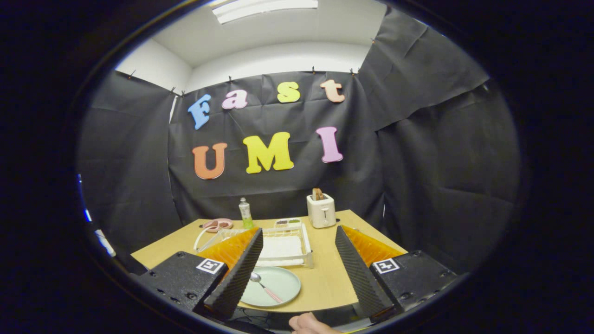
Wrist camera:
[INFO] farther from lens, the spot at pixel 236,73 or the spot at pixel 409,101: the spot at pixel 236,73
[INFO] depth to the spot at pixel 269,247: 530 millimeters
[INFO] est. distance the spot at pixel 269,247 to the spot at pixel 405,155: 939 millimeters
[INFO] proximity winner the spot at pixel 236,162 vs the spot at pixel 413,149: the spot at pixel 413,149
